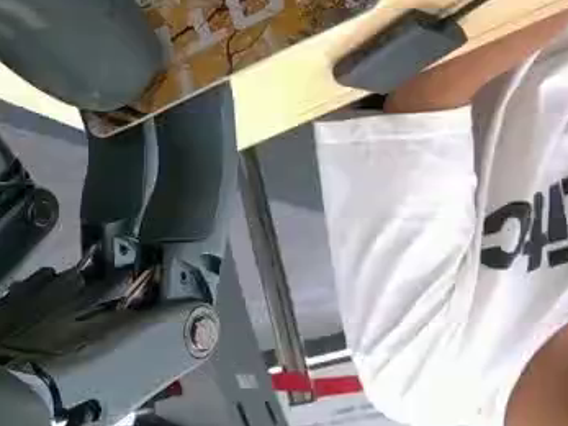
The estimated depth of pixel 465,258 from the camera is 0.69 meters.
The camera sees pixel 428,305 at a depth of 0.69 meters.
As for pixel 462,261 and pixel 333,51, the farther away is pixel 462,261.
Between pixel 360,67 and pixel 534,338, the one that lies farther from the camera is pixel 534,338.
